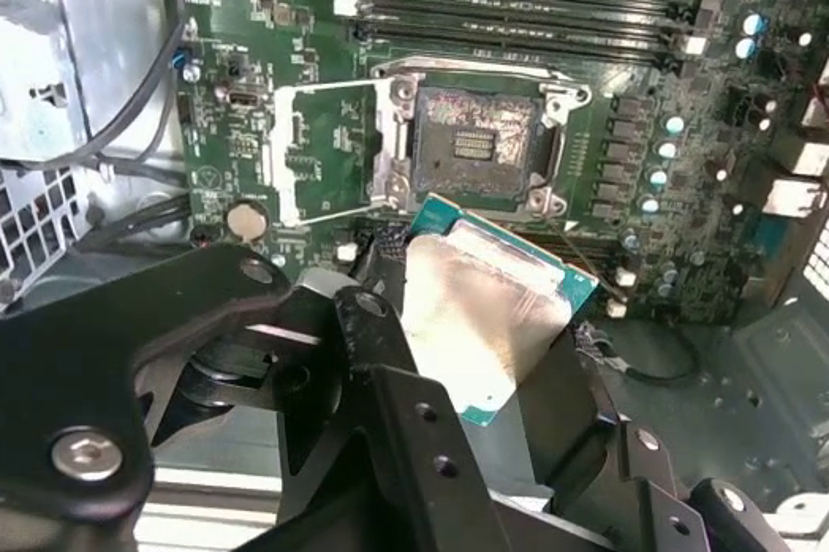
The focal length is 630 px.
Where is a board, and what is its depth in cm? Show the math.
Pixel: (575, 105)
Opposite edges: (187, 146), (768, 146)
Span in the image = 768 - 187 = 581 px
Actual span: about 28.3 cm
Distance from the camera = focal length * actual span / span in the image = 630 * 28.3 / 581 = 30.7 cm
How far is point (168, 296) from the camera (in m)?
0.087
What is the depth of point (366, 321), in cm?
10.7
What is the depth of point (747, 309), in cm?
34.4
